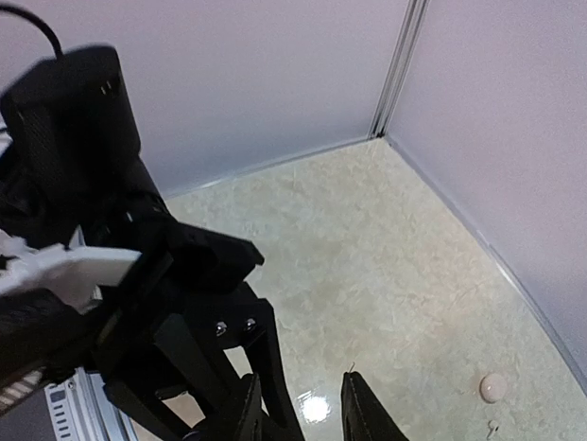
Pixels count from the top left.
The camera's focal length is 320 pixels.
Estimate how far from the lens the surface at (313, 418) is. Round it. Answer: Looking through the camera, the surface at (313, 418) is about 38 centimetres away.
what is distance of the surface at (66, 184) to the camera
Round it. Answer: In this image, the depth of the surface at (66, 184) is roughly 13 centimetres.
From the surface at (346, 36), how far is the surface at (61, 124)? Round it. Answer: Measured point to point, the surface at (346, 36) and the surface at (61, 124) are 59 centimetres apart.
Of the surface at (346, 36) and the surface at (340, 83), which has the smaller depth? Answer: Out of the surface at (346, 36) and the surface at (340, 83), closest to the camera is the surface at (346, 36).
